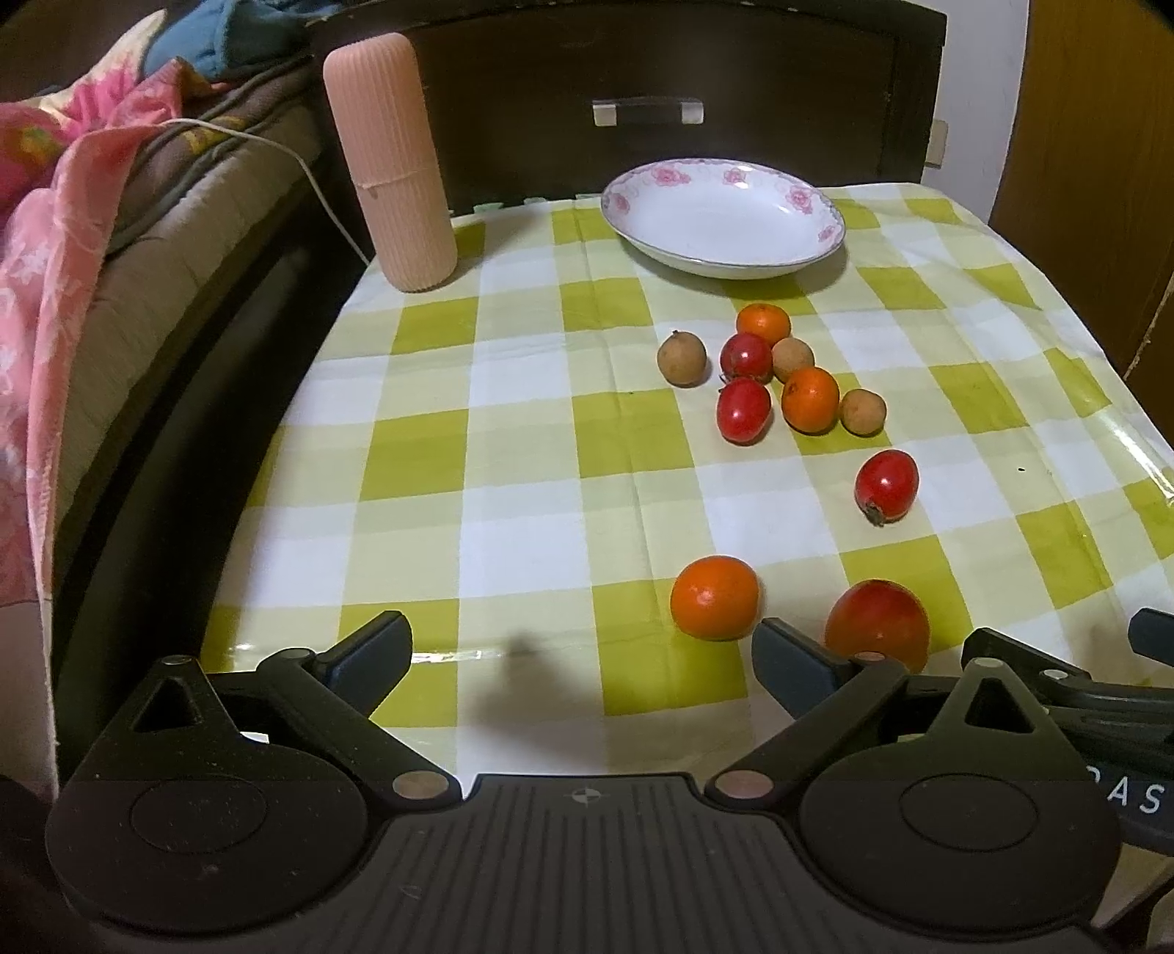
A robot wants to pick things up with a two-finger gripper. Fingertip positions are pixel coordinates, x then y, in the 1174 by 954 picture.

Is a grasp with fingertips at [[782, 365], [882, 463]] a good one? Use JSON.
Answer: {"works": false, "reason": "blocked"}

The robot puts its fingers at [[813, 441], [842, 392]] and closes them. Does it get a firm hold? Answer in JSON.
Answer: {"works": true}

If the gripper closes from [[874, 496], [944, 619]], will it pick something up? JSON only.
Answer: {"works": false, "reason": "finger_hits_object"}

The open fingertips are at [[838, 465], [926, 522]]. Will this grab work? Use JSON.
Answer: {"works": true}

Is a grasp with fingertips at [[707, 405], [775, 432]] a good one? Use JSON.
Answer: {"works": true}

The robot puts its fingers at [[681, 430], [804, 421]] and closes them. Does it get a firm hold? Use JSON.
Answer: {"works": false, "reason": "blocked"}

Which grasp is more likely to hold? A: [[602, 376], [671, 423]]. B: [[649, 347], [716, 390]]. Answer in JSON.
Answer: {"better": "B", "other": "misses"}

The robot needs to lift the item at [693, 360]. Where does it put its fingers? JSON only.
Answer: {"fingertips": [[640, 400], [718, 340]]}

